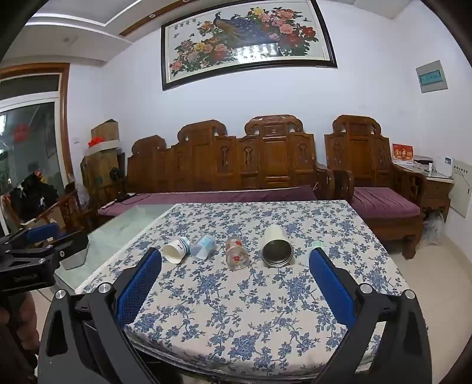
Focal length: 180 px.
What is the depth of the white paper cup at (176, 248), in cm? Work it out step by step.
Actual size ≈ 6.1 cm
Edges: (169, 242), (184, 255)
Size in pixels = √((184 − 169)² + (255 − 242)²) = 20 px
Depth = focal length × actual size / size in pixels = 180 × 6.1 / 20 = 54.9 cm
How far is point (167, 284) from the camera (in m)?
0.443
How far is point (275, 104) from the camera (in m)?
1.461
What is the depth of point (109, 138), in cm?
184.3
